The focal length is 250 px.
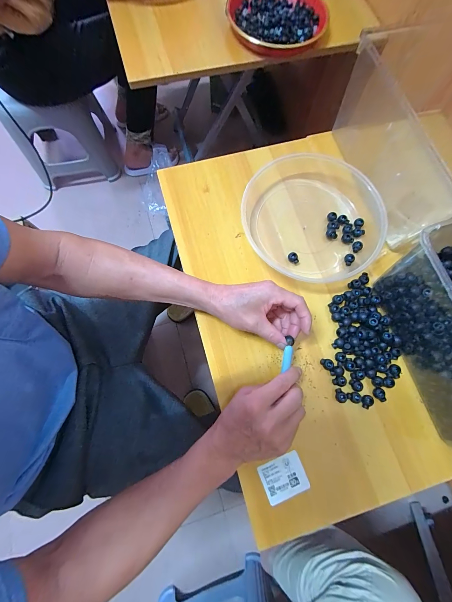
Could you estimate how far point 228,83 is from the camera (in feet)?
2.595

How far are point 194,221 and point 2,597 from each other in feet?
1.551

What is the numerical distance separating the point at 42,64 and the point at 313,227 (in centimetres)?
79.4

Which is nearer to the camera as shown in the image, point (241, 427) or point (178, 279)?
point (241, 427)

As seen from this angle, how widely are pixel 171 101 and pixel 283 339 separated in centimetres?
128.6

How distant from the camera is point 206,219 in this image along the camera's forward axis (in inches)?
17.27

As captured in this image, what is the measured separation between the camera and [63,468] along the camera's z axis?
404mm

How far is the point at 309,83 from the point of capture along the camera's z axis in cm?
72.7

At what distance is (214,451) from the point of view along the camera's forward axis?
307 mm

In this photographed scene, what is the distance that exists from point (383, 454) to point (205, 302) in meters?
0.330

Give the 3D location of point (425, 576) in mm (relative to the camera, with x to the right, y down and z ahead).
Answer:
(504, 697, 631)

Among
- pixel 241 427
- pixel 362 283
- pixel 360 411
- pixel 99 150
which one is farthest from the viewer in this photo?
pixel 99 150

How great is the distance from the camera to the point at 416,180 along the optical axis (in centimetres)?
45.3

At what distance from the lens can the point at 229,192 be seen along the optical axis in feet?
1.485

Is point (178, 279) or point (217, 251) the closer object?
point (178, 279)

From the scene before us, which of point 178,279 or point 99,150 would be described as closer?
point 178,279

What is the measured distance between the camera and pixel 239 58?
1.774ft

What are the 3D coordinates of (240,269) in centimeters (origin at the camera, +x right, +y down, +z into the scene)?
(2.4, -5.3, 41.3)

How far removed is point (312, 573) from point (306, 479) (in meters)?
0.260

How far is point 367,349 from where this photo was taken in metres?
0.370

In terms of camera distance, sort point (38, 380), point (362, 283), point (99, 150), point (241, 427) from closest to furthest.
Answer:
point (241, 427) < point (38, 380) < point (362, 283) < point (99, 150)

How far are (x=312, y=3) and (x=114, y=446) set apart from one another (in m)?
1.008

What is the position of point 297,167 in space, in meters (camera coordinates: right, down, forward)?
(0.130, -0.241, 0.450)
